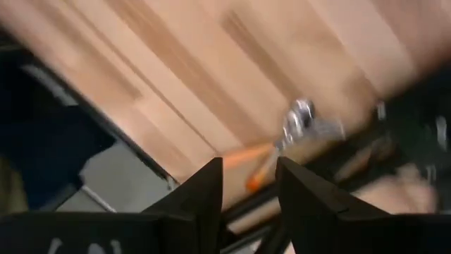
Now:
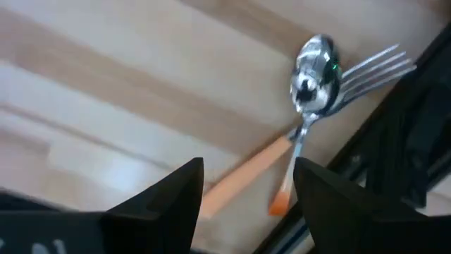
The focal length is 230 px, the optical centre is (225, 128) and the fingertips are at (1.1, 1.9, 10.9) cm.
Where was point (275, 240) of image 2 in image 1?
[242, 204]
